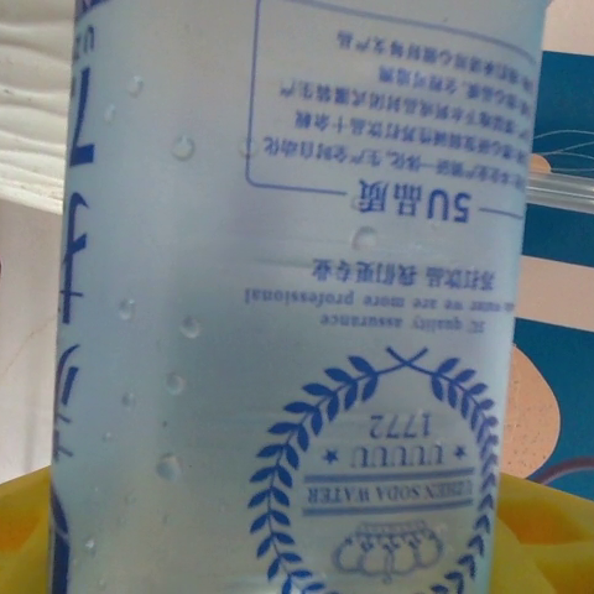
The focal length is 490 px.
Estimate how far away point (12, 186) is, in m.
0.226
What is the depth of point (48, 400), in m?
0.532
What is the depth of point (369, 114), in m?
0.056
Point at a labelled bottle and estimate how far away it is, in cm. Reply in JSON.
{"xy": [296, 207], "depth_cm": 5.5}
